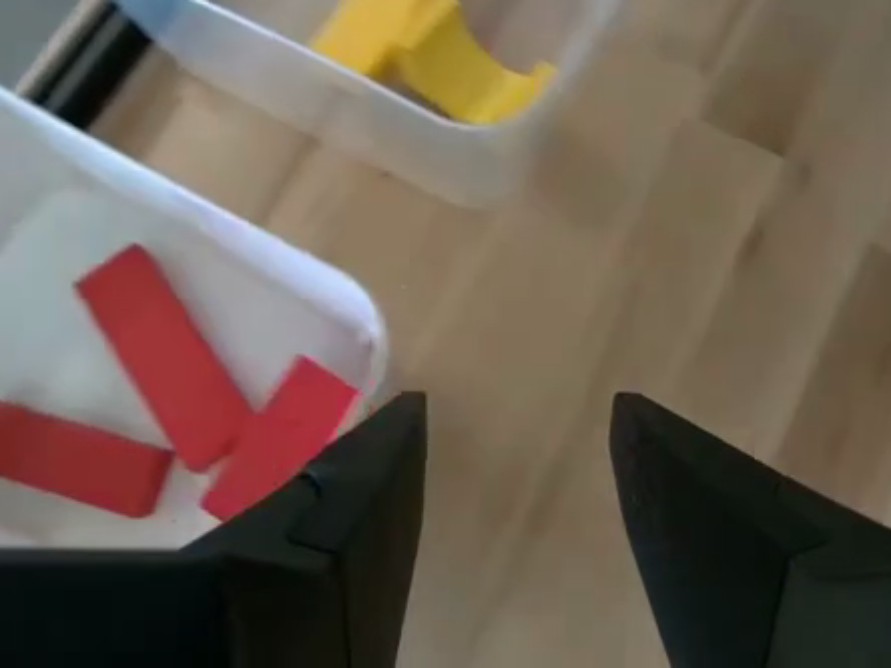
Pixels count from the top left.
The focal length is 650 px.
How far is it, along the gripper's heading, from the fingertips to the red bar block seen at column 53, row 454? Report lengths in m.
around 0.108 metres
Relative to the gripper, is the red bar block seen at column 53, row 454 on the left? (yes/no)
yes
